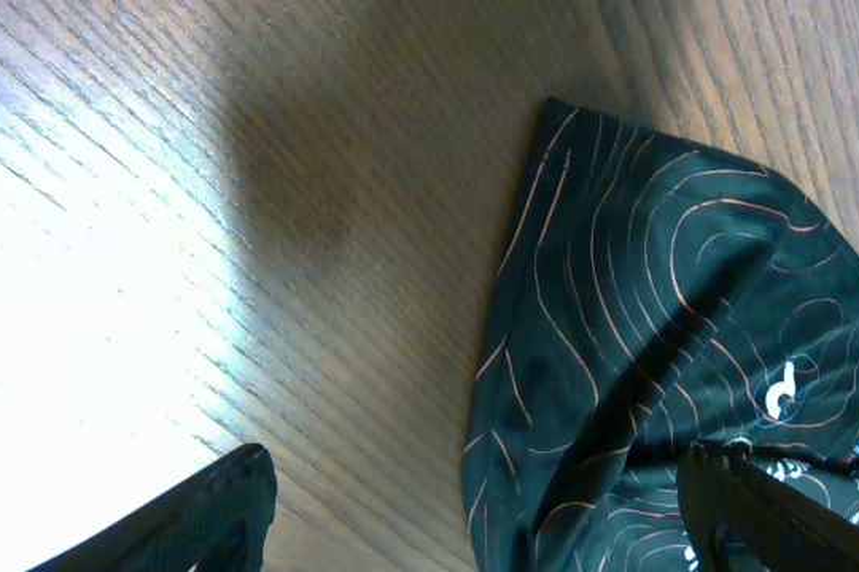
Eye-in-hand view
The horizontal offset in the image from the tool tip to the fabric at (699, 323) is 3.8 inches right.
In camera coordinates, the fabric at (699, 323) has a depth of 8.7 inches.
